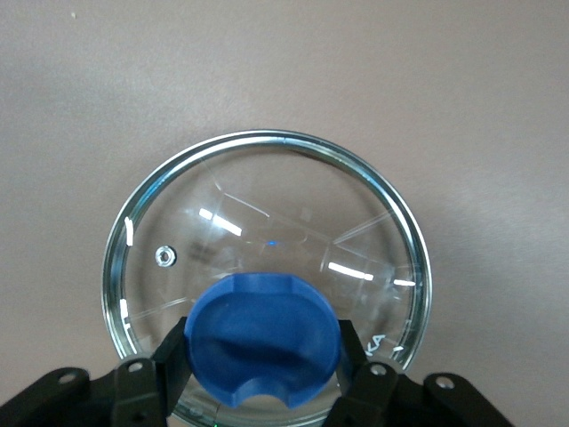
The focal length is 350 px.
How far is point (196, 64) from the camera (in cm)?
18.5
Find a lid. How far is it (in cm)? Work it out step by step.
Location: (255, 200)
Edges: (108, 240), (426, 252)
Span in pixels = √((426 − 108)² + (252 − 240)²) = 318 px
Actual span ≈ 17.1 cm
Depth = focal length × actual span / span in pixels = 350 × 17.1 / 318 = 18.8 cm
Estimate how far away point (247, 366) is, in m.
0.141
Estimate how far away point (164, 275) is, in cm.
20.0
